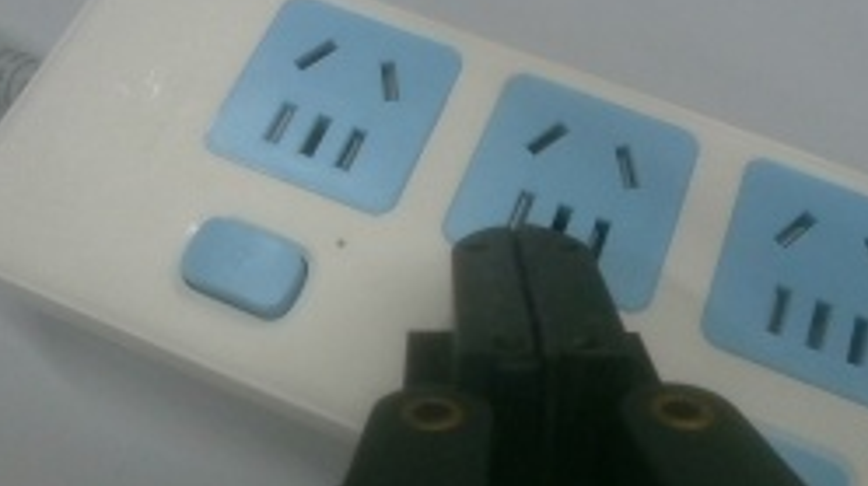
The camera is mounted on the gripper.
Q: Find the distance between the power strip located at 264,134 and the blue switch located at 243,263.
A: 2.3 cm
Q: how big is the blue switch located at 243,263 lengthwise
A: 1.9 cm
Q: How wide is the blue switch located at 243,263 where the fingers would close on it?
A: 1.2 cm
